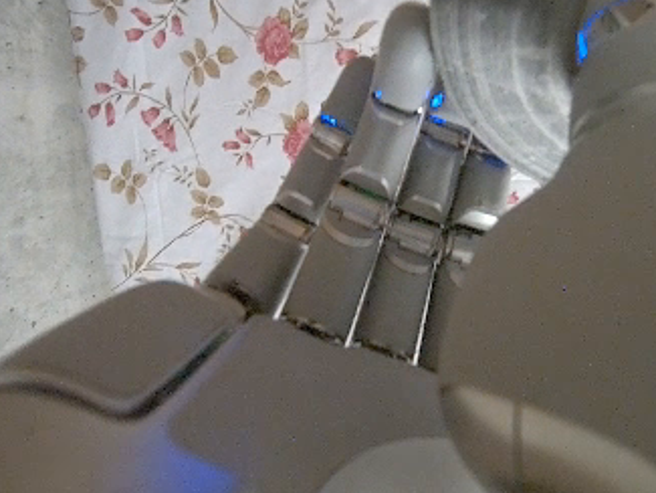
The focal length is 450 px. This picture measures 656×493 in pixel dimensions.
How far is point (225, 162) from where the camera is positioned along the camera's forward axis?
547 mm

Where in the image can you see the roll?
(525, 29)

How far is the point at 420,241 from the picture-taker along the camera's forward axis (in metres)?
0.118

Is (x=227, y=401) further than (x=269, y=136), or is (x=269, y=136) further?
(x=269, y=136)

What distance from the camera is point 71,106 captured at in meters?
0.586

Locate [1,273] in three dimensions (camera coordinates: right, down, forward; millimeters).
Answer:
(-377, 29, 582)

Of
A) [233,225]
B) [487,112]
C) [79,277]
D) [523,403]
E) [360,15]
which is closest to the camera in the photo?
[523,403]

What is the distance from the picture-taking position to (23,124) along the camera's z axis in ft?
1.988

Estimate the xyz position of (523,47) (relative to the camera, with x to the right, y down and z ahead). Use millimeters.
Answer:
(39, -36, 83)

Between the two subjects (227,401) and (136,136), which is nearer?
(227,401)

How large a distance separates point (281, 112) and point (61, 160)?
29.7 centimetres

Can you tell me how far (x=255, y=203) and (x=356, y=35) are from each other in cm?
21.1

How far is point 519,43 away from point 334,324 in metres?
0.068

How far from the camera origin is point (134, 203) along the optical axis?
582 mm

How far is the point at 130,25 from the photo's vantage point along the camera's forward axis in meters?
0.541

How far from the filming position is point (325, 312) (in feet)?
0.346

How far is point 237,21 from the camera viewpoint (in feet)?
1.679

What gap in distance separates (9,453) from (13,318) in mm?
643
